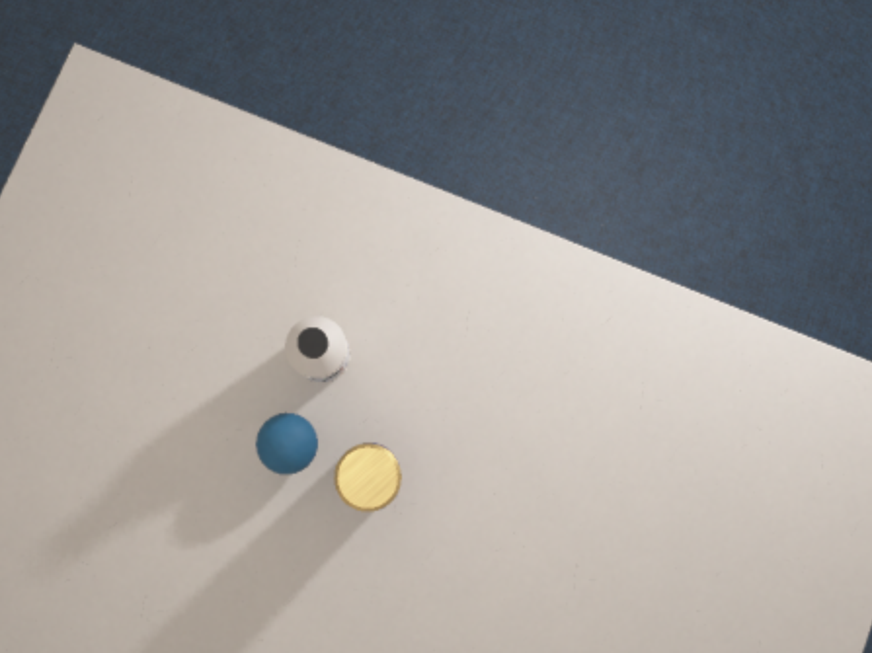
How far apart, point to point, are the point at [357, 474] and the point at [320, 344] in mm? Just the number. 132
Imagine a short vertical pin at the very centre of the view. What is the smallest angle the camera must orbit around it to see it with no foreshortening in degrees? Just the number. 82
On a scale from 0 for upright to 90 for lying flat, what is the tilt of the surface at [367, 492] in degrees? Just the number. 90
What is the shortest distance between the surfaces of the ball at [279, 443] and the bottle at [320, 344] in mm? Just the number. 40
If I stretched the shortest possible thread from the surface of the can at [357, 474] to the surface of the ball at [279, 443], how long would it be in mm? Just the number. 28
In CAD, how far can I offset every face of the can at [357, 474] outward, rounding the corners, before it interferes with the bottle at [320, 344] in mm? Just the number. 76
